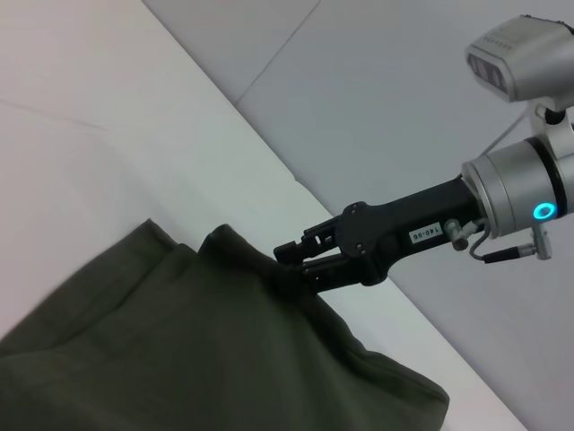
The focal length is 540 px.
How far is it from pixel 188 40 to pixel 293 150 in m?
0.30

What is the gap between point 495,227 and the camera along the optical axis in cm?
36.2

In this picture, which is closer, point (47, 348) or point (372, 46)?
point (47, 348)

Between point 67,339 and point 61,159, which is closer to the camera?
point 67,339

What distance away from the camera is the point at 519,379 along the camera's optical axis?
2.477ft

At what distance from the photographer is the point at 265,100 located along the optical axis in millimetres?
930

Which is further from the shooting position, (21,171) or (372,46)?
(372,46)

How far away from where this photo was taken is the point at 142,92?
2.178 ft

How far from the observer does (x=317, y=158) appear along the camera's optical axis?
0.89 metres

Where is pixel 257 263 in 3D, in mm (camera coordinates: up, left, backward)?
(-35, 18, -429)

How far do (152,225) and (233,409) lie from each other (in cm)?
15.5

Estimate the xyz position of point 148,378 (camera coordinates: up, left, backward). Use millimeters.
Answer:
(-85, 70, -293)

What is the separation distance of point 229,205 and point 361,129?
34.9cm

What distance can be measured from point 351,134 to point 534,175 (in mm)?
521

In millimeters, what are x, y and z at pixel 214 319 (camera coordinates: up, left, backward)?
(-68, 45, -370)

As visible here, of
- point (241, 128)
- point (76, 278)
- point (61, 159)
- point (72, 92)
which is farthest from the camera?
point (241, 128)

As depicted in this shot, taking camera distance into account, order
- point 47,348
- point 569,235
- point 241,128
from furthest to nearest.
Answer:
point 241,128 → point 569,235 → point 47,348

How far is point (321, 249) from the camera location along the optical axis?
0.43 m

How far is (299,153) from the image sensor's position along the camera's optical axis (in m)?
0.90

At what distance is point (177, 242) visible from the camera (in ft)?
1.37

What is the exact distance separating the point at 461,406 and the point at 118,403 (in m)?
0.47

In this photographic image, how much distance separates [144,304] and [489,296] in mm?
578

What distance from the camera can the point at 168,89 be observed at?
75.5 cm
